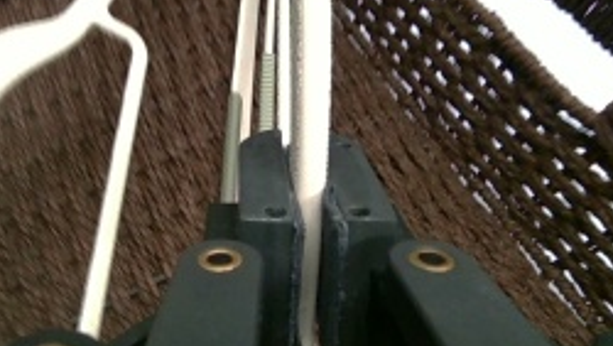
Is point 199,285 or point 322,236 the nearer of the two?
point 199,285

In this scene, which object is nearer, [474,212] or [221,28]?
[474,212]

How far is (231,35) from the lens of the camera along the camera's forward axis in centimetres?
27.8

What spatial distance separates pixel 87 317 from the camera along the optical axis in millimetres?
199

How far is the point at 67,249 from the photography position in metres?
0.21

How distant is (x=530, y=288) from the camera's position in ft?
0.80

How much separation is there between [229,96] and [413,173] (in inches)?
3.75

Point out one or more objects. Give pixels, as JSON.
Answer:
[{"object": "white hanger", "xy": [310, 50]}]

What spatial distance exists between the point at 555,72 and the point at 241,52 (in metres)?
0.14

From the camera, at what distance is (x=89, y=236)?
0.21 m

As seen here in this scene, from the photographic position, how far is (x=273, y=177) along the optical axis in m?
0.09

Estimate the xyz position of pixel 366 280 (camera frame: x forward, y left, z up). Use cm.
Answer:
(8.2, -0.9, -1.6)

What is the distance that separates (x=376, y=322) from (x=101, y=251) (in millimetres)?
161

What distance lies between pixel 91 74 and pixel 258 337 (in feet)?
0.73

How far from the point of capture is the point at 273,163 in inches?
3.97

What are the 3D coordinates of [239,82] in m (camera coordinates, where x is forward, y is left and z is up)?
(0.263, 0.034, 0.046)

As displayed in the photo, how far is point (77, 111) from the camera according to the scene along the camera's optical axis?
0.783 ft

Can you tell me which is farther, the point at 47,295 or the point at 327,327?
the point at 47,295
